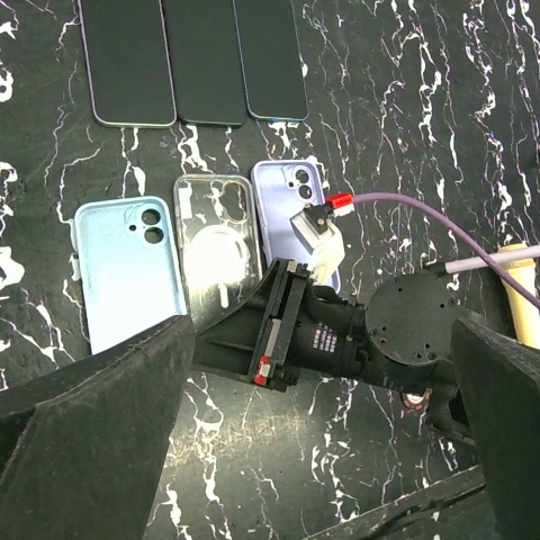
> tcp to the blue phone case at (276, 179) along the approach axis, how far
Report lengths in centimetres. Reply in plain English.
Something like 29.2 centimeters.
> Hey, is the glossy dark phone at (266, 23) within 30 centimeters of your fingertips right now? (Y/N)
N
> How far do I need to slide sideways to line up with the blue phone case at (276, 179) (centimetres)? Reply in plain English.
5.2 centimeters left.
